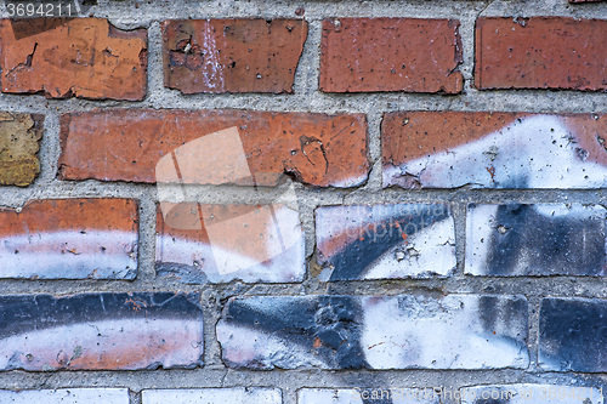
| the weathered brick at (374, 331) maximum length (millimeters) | 242 |
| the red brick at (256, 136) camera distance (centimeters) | 38 |
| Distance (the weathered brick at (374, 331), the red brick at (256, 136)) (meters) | 0.18 |
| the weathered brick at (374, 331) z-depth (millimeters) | 392 |
